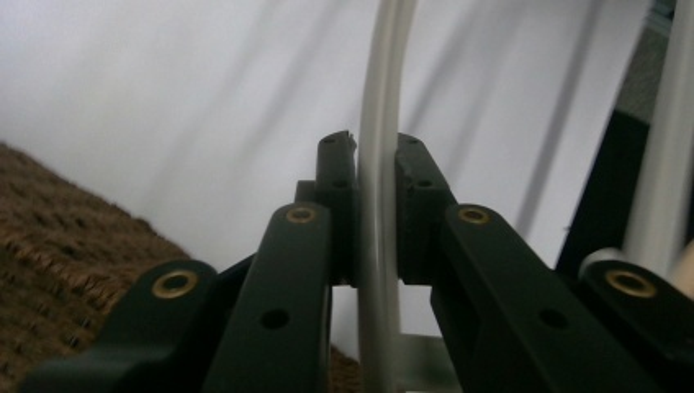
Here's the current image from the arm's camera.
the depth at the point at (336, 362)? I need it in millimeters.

approx. 206 millimeters

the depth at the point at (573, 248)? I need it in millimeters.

approx. 252 millimeters

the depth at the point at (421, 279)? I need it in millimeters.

approx. 92 millimeters

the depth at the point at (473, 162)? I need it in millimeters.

approx. 254 millimeters

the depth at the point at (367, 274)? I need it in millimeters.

approx. 88 millimeters

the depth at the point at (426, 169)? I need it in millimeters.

approx. 94 millimeters

